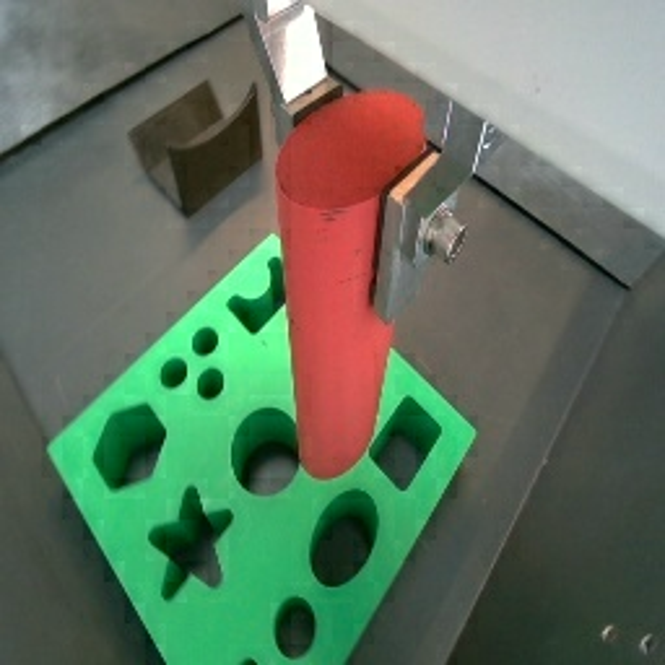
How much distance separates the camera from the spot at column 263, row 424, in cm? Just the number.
33.2

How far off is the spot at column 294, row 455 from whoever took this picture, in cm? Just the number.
34.9

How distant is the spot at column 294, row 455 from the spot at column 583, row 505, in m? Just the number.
0.216

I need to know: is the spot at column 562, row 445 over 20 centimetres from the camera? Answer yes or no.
yes

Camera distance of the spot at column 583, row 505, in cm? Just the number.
27.7

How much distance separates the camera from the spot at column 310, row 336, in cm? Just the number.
15.2

